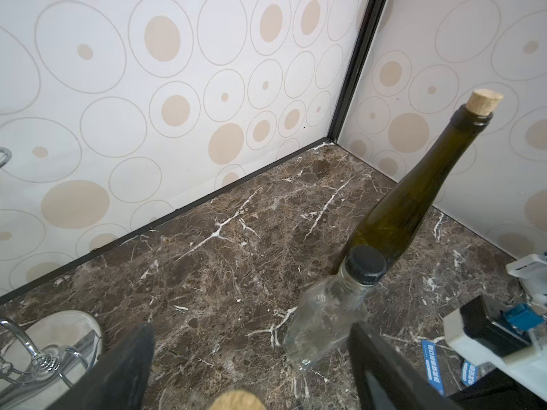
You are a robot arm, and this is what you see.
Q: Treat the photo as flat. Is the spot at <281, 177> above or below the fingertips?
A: above
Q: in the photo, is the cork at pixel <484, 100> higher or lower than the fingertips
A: higher
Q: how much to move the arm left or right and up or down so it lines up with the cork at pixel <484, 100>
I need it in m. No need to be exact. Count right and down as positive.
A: [0.21, -0.07]
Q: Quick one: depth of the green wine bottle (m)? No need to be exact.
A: 0.32
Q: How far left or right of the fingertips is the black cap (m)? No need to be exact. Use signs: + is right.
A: 0.09
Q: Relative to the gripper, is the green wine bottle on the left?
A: no
